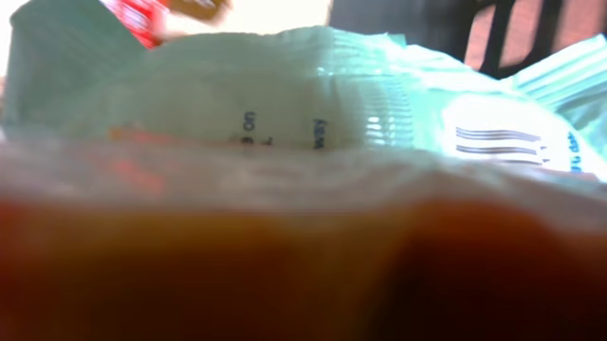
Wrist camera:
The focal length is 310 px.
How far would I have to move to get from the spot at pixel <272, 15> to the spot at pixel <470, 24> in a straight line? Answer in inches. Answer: 3.7 in.
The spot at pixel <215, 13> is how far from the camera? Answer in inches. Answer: 5.2 in.
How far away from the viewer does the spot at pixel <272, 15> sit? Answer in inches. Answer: 5.5 in.
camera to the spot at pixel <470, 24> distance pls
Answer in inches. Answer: 5.7 in.
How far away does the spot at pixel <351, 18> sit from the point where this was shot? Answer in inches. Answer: 6.2 in.
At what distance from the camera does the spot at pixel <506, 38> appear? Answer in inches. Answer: 5.0 in.
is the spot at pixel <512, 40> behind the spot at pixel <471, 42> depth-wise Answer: No.
